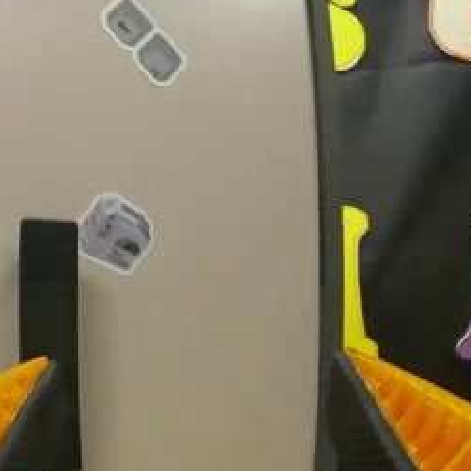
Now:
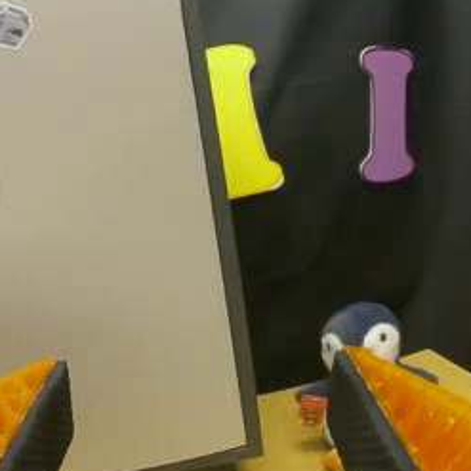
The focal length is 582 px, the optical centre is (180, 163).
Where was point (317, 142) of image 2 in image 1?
[417, 319]
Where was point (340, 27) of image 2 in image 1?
[460, 190]
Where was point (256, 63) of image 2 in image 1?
[369, 229]
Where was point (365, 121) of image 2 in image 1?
[470, 296]
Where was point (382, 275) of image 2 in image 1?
hidden
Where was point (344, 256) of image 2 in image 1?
hidden
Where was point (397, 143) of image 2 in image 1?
out of view
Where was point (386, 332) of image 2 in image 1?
out of view
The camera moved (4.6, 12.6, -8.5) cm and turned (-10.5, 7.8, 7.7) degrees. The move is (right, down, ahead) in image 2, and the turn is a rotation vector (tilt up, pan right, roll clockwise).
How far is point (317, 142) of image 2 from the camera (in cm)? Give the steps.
Match in image 1: (417, 319)
Lens distortion: too large to triangulate
Estimated depth ~ 107.4 cm
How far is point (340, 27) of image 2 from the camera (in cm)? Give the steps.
Match in image 1: (460, 190)
Lens distortion: too large to triangulate
Estimated depth ~ 108.5 cm
